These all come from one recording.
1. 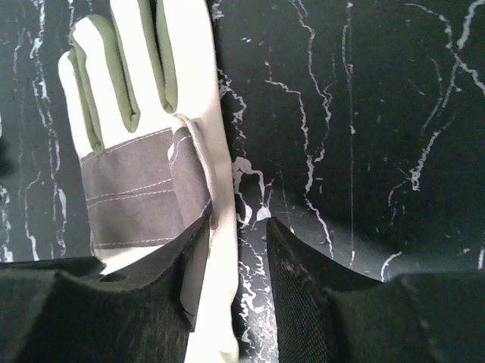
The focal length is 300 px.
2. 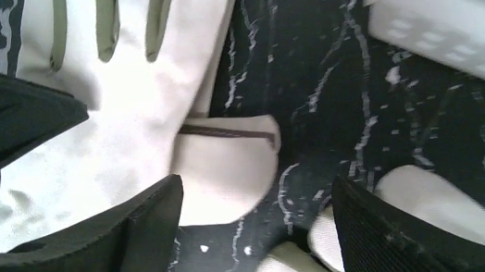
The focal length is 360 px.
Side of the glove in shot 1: left.
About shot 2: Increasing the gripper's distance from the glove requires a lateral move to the right.
